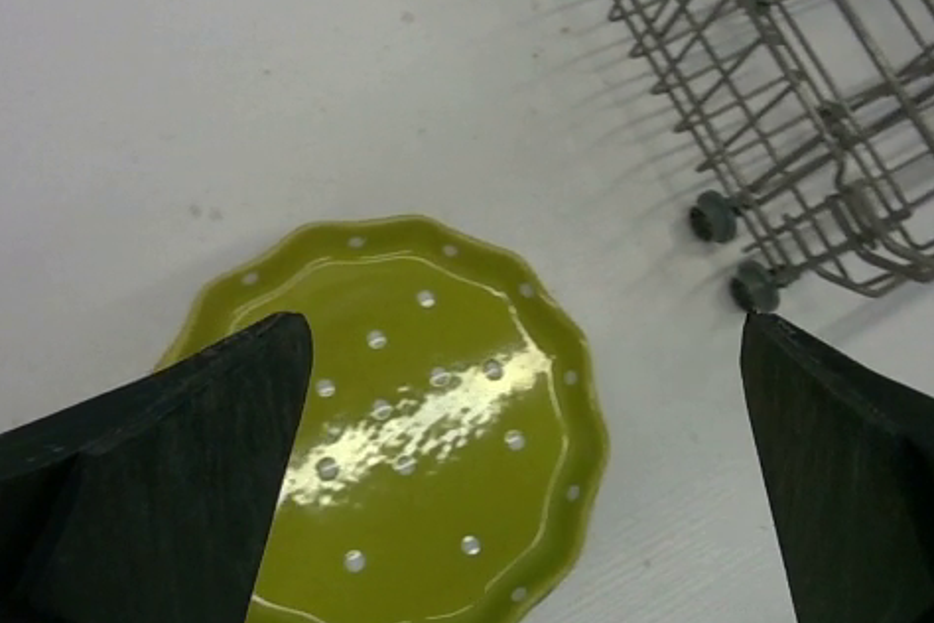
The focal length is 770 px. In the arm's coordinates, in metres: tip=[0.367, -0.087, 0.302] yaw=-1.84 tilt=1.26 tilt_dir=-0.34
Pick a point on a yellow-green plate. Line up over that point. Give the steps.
Yellow-green plate: pixel (450, 460)
Where the gripper would land: (441, 445)
Offset right in the image ≈ 0.004 m
Offset up in the image ≈ -0.006 m
Image right, in the arm's axes = (cos(yaw), sin(yaw)) = (cos(-1.84), sin(-1.84)) = (-0.266, -0.964)
Image up, in the arm's axes = (-sin(yaw), cos(yaw)) = (0.964, -0.266)
Move = offset right × image right + offset up × image up = 0.004 × (-0.266, -0.964) + (-0.006) × (0.964, -0.266) = (-0.007, -0.002) m
Goal = tip + move = (0.367, -0.087) + (-0.007, -0.002) = (0.360, -0.089) m
Distance to move = √((-0.007)² + (-0.002)²) = 0.007 m
Lined up already (within 0.02 m)? 0.007 < 0.02, so yes
